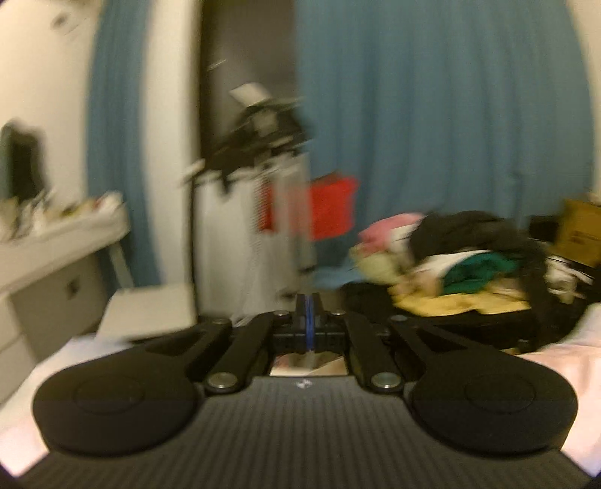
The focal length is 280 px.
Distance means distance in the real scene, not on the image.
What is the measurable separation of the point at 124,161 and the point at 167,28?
0.836 metres

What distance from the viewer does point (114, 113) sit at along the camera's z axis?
120.4 cm

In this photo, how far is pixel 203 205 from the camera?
4.544ft

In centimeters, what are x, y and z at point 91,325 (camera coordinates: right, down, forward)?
(-134.0, 58.1, 129.6)

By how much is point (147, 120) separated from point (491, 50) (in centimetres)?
185.7

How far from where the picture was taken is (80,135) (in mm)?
1205

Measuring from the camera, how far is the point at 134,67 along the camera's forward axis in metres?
1.147

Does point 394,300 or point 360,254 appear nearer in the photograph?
point 394,300

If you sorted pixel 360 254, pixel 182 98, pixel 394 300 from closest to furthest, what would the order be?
pixel 394 300, pixel 360 254, pixel 182 98

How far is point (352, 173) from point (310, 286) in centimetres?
51.9

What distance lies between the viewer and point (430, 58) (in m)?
0.999

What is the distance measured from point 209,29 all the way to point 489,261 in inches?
72.14

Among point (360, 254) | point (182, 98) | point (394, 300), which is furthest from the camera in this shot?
point (182, 98)

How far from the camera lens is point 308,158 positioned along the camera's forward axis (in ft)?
3.862

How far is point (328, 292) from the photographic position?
1.008 meters

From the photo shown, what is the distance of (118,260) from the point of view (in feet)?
4.191

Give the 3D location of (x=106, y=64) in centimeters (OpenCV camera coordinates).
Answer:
(-119.0, -100.8, 111.7)

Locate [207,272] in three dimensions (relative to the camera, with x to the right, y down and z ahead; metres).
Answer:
(-0.545, 0.219, 1.470)

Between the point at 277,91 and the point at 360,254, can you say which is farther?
the point at 277,91

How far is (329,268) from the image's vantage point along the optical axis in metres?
1.103

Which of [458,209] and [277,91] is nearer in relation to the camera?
[458,209]

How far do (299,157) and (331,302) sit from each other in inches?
20.94

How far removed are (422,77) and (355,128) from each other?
407 mm
